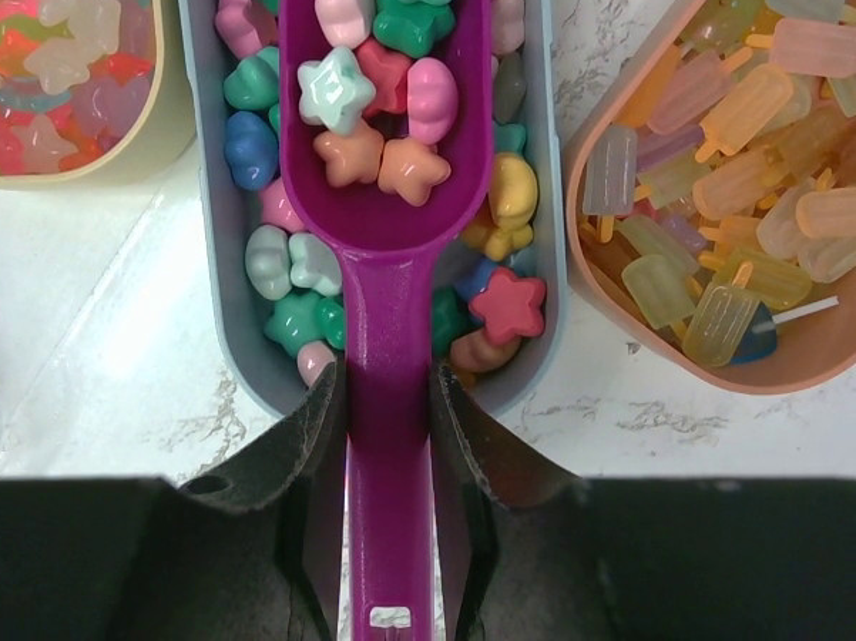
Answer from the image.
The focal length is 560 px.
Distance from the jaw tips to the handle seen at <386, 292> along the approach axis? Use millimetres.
8 millimetres.
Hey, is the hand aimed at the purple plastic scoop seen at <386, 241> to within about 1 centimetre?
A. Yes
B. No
B. No
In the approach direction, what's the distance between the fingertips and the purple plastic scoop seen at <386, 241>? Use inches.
0.8 inches.
